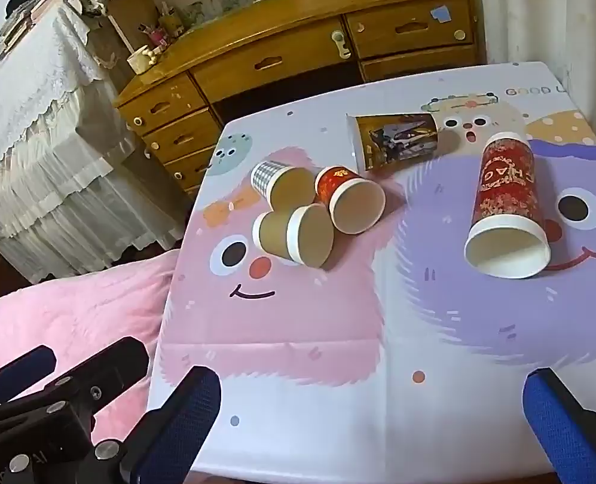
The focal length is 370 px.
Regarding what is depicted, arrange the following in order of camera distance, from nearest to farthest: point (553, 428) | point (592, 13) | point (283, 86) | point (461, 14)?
point (553, 428)
point (592, 13)
point (461, 14)
point (283, 86)

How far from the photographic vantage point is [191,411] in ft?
0.32

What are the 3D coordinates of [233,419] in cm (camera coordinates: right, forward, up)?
(-8.8, 41.7, -21.7)

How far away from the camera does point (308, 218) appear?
1.500 feet

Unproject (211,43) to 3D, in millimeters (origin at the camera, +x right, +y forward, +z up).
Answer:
(-330, 1128, 684)

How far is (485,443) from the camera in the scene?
28.9cm

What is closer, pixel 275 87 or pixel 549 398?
pixel 549 398

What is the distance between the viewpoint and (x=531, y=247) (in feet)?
1.14

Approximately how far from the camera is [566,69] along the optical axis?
0.49 metres

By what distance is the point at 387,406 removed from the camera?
35.4cm

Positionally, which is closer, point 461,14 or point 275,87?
point 461,14

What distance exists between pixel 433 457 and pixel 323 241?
297mm

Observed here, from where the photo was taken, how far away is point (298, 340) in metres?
0.44

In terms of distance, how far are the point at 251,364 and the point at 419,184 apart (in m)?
0.34

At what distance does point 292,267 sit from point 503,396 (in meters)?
0.32

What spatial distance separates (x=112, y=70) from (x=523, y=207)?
60.18 inches

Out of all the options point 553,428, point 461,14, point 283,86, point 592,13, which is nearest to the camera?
point 553,428

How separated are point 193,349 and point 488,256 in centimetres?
41.4

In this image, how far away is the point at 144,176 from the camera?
151.1 centimetres

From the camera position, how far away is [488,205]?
35.2cm

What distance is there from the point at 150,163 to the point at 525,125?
1477mm

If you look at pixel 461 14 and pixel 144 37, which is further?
pixel 144 37

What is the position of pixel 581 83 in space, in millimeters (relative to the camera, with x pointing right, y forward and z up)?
(458, 442, 285)
